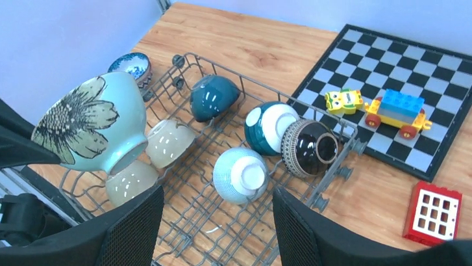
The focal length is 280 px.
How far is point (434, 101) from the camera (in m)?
0.554
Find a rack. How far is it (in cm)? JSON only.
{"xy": [217, 234], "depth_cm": 54.6}
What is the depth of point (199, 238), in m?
0.549
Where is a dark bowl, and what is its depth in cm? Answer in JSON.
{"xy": [310, 142], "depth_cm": 48.3}
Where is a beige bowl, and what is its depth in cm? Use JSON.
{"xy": [170, 136], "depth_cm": 56.5}
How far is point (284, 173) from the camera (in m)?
0.573
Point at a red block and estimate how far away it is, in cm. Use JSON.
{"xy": [435, 201], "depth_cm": 46.3}
